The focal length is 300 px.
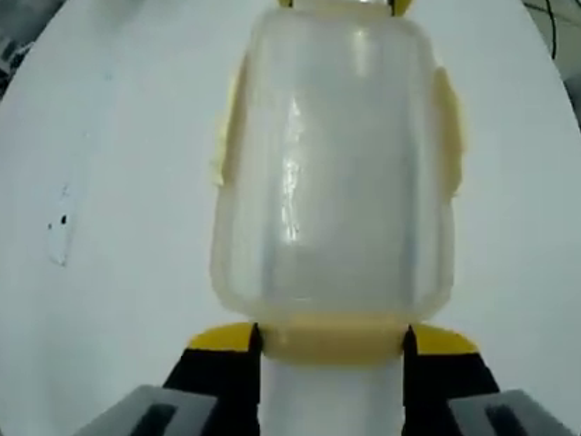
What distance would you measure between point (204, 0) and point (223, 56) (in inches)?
6.30

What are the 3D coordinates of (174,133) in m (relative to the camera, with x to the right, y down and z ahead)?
(-0.122, -0.083, 0.282)

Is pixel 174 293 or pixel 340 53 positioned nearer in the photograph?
pixel 340 53

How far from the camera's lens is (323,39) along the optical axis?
16.9cm

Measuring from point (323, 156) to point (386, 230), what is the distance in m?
0.056

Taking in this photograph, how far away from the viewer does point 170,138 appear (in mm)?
282

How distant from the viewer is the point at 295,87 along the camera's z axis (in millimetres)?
170

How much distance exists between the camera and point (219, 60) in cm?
29.9

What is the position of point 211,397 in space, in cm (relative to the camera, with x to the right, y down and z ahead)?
(-2.2, 4.7, 6.5)

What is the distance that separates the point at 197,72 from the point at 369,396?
0.361 meters

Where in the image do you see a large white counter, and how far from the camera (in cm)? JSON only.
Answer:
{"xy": [100, 191], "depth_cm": 28.7}

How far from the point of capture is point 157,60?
0.325 meters

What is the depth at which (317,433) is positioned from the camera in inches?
7.47

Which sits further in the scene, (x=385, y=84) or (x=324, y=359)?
(x=385, y=84)

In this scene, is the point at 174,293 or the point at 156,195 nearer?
the point at 174,293

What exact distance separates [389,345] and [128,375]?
257 mm

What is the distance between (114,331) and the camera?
24.4 cm

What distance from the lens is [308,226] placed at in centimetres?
16.6
